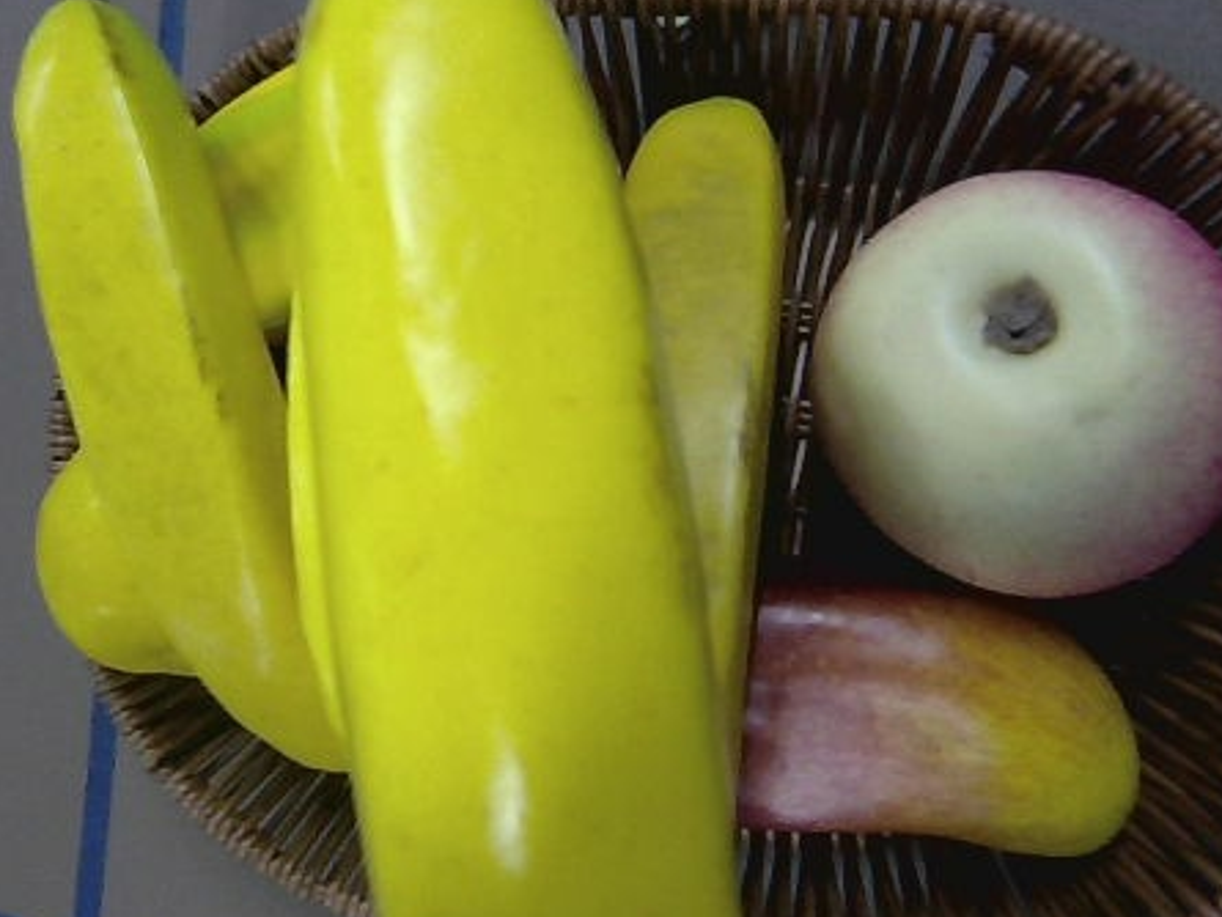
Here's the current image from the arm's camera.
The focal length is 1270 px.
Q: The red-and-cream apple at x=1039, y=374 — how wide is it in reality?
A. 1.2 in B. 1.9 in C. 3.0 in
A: C.
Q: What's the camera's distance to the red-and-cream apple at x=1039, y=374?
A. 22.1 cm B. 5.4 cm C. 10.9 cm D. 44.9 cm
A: A.
